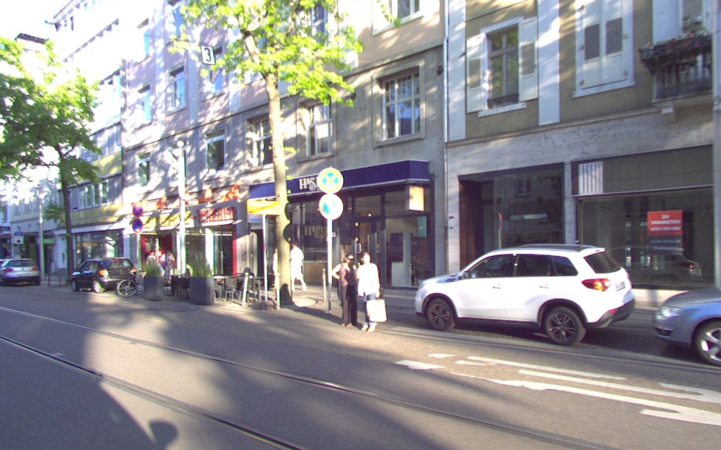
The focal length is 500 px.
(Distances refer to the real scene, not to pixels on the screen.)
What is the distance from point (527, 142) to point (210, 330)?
30.4ft

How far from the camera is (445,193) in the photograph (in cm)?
1513

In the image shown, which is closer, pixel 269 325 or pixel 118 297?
pixel 269 325

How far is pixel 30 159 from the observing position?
24220mm

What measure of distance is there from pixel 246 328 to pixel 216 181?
15.0m

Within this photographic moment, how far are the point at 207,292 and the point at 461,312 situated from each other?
28.5 feet

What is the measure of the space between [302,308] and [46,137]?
59.1 ft

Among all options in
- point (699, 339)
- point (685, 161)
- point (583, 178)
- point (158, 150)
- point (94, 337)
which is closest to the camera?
point (699, 339)

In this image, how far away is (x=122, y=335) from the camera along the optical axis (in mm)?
9633

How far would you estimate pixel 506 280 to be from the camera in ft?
28.7

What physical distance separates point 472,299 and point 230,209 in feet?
53.3

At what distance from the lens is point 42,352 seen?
8061 millimetres

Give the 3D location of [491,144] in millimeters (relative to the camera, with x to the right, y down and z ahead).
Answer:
(3733, -2235, 14124)

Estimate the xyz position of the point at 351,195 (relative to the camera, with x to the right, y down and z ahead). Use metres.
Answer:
(-0.30, -1.02, 18.26)

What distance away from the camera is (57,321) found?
39.3ft

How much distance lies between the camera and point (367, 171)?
1615cm

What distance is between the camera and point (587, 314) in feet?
25.6

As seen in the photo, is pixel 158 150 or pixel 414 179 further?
pixel 158 150

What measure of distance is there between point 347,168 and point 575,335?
1132 centimetres

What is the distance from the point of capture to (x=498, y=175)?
14.0 meters

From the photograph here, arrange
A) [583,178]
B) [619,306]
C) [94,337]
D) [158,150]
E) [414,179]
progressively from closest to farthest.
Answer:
[619,306], [94,337], [583,178], [414,179], [158,150]

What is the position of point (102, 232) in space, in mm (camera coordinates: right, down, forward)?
(-17115, 539, 33843)

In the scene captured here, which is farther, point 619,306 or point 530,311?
point 530,311
